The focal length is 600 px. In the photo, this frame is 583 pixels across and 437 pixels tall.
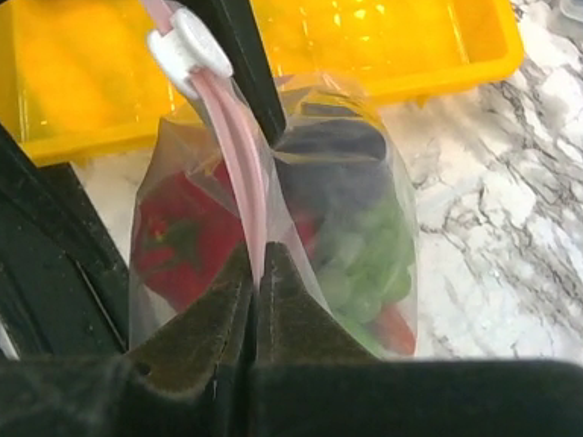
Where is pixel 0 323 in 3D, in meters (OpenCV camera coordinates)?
(-0.200, 0.073, 0.413)

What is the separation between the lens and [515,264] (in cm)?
42.1

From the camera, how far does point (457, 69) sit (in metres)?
0.382

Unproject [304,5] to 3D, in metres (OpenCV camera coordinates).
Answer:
(0.010, -0.167, 0.456)

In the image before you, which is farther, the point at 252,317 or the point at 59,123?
the point at 59,123

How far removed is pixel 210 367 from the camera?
0.076 metres

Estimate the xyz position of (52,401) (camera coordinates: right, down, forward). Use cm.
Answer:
(-1.3, 1.0, 3.3)

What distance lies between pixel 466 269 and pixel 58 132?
0.312m

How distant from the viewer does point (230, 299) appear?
106 millimetres

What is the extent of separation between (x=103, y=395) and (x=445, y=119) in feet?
1.421

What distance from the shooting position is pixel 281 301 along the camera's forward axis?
4.10 inches

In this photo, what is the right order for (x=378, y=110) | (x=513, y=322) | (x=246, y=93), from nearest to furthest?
(x=246, y=93) → (x=513, y=322) → (x=378, y=110)

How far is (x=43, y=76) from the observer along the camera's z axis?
17.51 inches

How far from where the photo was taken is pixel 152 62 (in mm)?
447

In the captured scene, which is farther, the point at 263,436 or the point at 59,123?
the point at 59,123

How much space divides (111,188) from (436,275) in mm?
240

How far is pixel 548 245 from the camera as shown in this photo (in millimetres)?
424

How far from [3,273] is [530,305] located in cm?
36.8

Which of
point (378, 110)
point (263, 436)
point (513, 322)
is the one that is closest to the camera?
point (263, 436)

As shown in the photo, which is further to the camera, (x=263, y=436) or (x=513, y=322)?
(x=513, y=322)

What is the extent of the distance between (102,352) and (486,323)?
0.864ft

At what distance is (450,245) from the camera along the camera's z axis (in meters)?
0.424

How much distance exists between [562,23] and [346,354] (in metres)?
0.457
